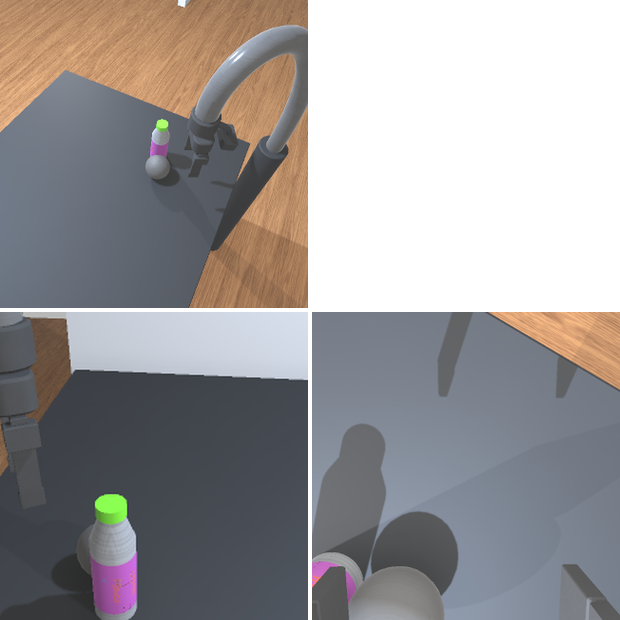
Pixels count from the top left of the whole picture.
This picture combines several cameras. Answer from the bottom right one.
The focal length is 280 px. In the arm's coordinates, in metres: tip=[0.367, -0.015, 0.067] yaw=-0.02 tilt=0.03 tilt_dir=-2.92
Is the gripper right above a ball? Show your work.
Ball: at (397, 599)
Going straight down, the gripper lands at: (458, 501)
Offset right in the image ≈ -0.036 m
Offset up in the image ≈ -0.046 m
Image right, in the arm's axes = (cos(yaw), sin(yaw)) = (cos(-0.02), sin(-0.02)) = (1.000, -0.020)
Image up, in the arm's axes = (-sin(yaw), cos(yaw)) = (0.020, 1.000)
Move = offset right × image right + offset up × image up = -0.036 × (1.000, -0.020) + (-0.046) × (0.020, 1.000) = (-0.037, -0.045) m
Target = tip + move = (0.367, -0.015) + (-0.037, -0.045) = (0.330, -0.060) m
Length of the move = √((-0.037)² + (-0.045)²) = 0.058 m
Lined up (within 0.02 m)? 0.058 ≥ 0.02, so no
